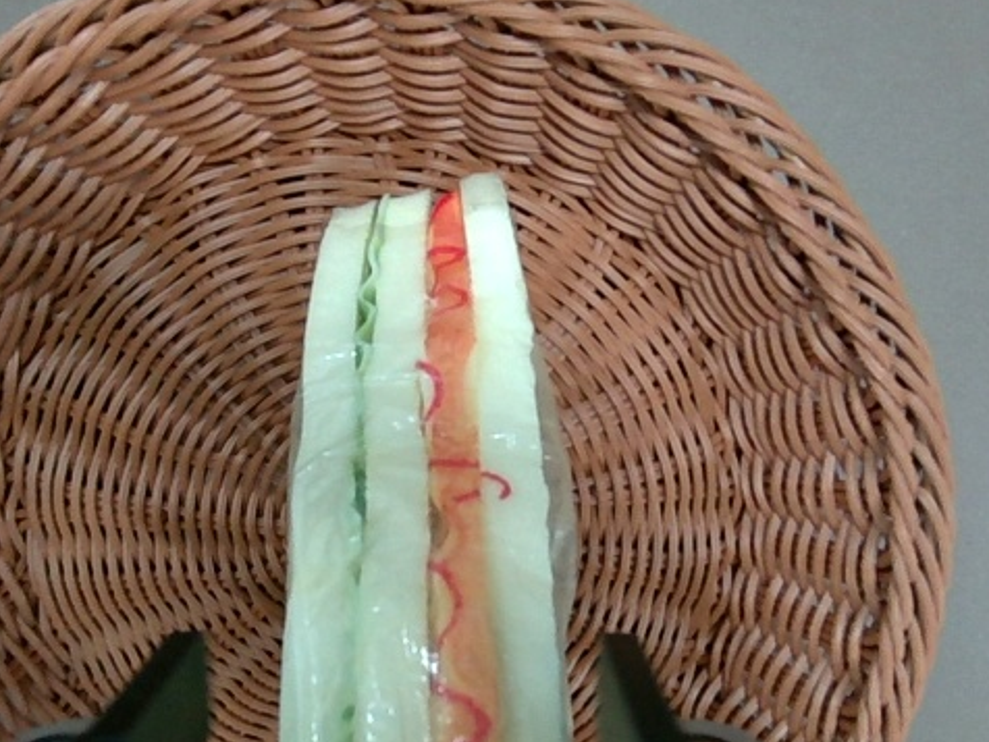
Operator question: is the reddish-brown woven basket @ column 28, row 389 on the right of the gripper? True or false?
false
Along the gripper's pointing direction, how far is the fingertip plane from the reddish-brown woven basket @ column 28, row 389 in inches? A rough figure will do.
That'd be 3 inches.
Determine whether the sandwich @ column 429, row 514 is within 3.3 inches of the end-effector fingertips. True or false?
true
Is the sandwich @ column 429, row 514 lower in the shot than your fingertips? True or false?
False.
